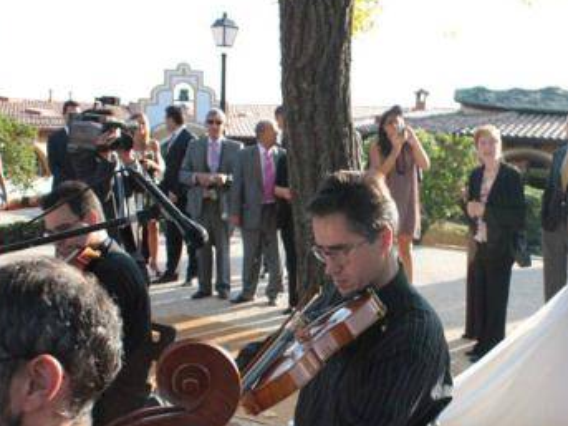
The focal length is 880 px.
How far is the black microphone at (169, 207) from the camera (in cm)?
315.0
